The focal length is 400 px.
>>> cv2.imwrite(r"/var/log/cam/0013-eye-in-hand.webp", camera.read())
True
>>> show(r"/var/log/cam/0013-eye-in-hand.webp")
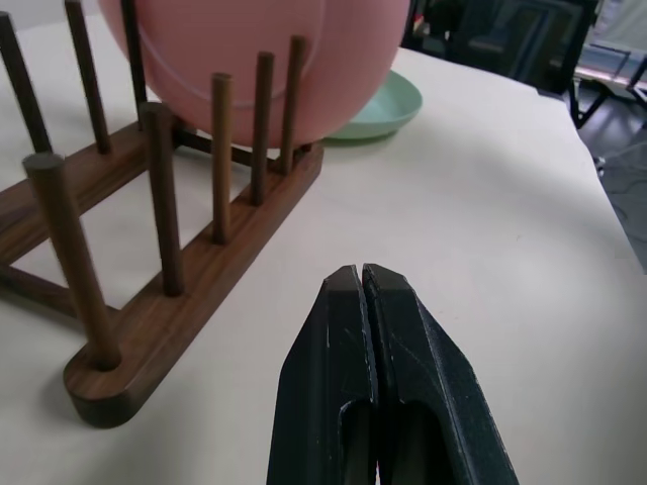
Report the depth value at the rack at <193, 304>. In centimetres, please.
about 16.6 centimeters
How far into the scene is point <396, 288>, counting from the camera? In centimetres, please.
about 8.2 centimeters
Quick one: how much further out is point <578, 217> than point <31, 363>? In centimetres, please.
about 16.5 centimeters
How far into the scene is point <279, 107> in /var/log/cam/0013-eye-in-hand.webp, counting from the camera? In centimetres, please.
about 23.1 centimeters
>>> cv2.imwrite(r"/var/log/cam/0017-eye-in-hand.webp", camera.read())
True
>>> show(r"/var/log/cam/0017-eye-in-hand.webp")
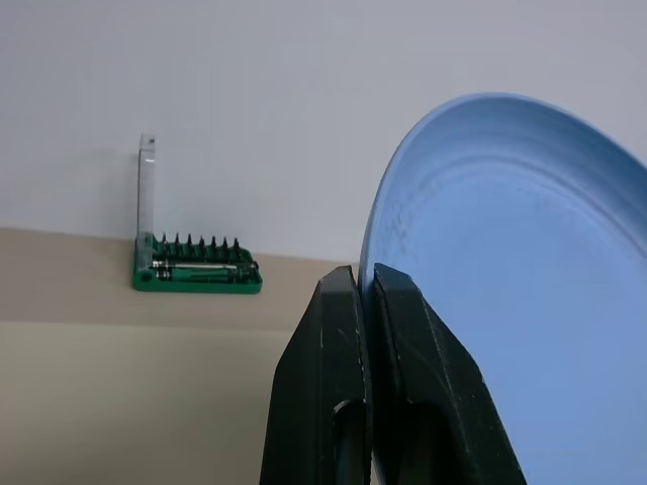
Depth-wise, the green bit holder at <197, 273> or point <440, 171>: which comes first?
point <440, 171>
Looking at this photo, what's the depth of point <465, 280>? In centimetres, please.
about 13.8 centimeters
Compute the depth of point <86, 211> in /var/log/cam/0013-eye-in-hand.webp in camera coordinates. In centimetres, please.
about 21.9 centimeters
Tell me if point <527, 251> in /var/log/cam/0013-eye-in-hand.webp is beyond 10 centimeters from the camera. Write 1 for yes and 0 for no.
1
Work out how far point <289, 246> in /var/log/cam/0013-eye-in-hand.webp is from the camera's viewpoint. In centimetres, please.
about 23.0 centimeters
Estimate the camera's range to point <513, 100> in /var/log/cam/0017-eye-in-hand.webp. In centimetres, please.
about 15.8 centimeters
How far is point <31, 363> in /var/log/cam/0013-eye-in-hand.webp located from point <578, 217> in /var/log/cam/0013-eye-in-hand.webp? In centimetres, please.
about 36.2 centimeters
